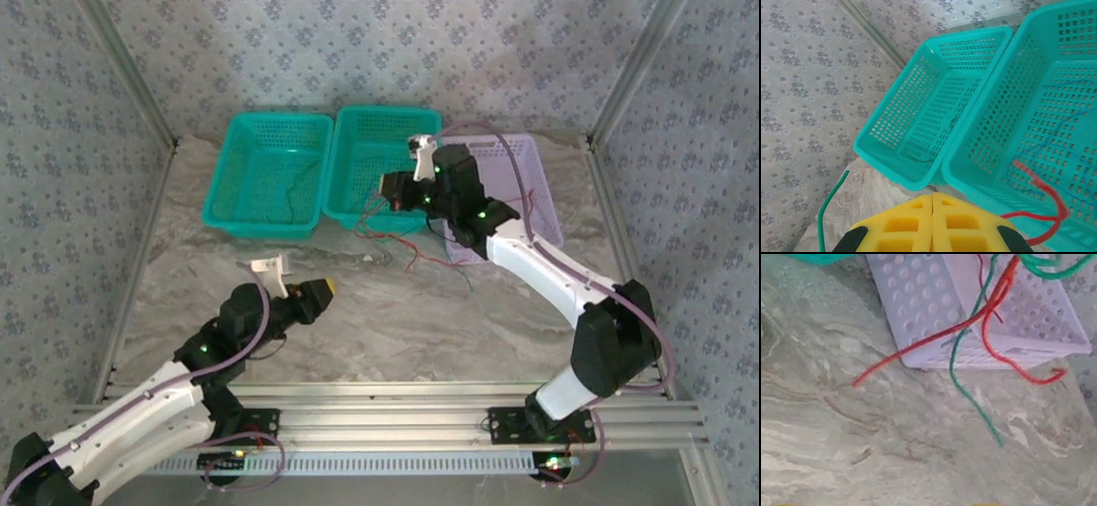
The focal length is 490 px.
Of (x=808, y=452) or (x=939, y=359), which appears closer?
(x=808, y=452)

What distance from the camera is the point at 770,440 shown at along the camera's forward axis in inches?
11.69

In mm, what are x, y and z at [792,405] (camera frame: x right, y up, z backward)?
(-90, -17, -321)

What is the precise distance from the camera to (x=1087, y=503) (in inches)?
23.44

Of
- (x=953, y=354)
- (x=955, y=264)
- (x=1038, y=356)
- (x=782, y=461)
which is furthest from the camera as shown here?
(x=955, y=264)

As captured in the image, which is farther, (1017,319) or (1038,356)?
(1017,319)

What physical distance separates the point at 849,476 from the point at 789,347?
0.099m

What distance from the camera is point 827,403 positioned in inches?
13.61

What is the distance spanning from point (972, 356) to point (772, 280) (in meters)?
0.191

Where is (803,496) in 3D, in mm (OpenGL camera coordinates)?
(-77, -71, -299)

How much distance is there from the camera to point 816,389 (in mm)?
343

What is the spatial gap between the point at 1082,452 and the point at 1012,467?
0.185 metres

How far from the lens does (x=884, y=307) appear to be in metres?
0.441

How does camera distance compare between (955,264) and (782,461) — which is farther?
(955,264)

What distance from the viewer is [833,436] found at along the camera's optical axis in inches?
13.27

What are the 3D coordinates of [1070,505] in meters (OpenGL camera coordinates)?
(0.151, -0.135, -0.561)

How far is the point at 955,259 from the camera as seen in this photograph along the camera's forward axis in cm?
59.9

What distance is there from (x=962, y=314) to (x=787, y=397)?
149 mm

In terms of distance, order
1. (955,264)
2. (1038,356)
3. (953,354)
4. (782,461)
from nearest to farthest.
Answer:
(782,461), (953,354), (1038,356), (955,264)

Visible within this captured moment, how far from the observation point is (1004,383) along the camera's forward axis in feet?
1.853

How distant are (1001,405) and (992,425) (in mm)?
40

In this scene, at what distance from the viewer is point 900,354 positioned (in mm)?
423

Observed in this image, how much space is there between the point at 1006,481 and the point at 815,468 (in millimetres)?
224
